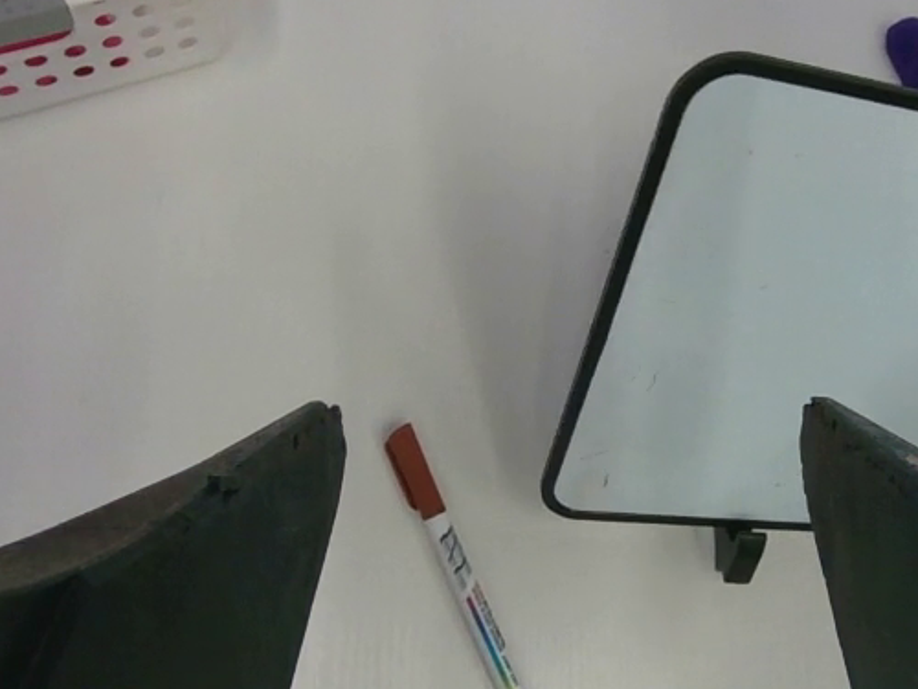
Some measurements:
Operator: Determine if the end effector, advanced 0.1 m along its pointing direction, would still be short of the white basket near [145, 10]. Reply YES or NO.
Robot: YES
Operator: Determine if the end effector, advanced 0.2 m along its pointing direction, would still be short of the whiteboard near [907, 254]. Reply YES or NO.
Robot: NO
Operator: Determine if the end effector, advanced 0.04 m along its pointing direction, would still be short of the marker. Reply YES or NO.
Robot: YES
Operator: Tell me whether the marker is left or right of the end effector.
Robot: Left
Operator: What is the lateral distance, with direction, from the gripper tips to the whiteboard?
Robot: 0.120 m to the right
